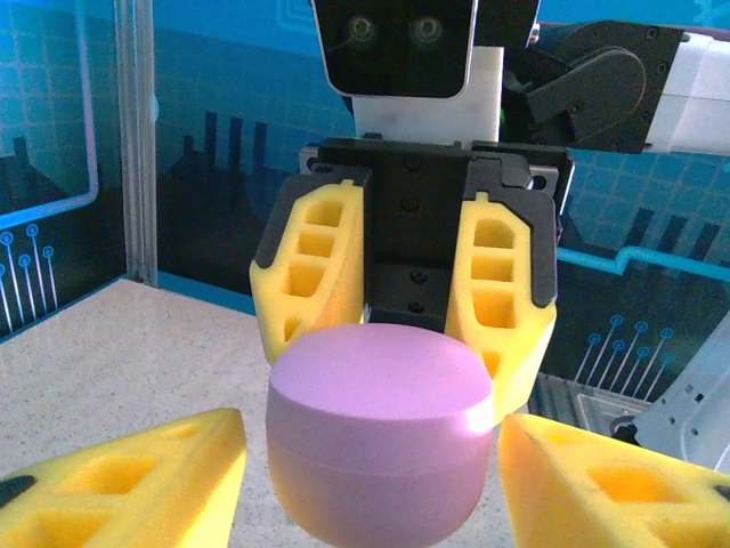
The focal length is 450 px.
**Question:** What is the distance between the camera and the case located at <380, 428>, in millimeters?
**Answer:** It's roughly 69mm from the lens.

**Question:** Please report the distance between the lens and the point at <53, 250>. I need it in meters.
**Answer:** Close to 0.646m.

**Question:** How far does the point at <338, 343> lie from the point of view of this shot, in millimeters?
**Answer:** Its depth is about 94mm.

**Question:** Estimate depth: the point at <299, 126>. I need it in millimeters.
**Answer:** Somewhere near 672mm.

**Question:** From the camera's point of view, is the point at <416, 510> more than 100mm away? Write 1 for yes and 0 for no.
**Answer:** 0

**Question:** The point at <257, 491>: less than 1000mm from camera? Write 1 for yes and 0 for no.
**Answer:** 1

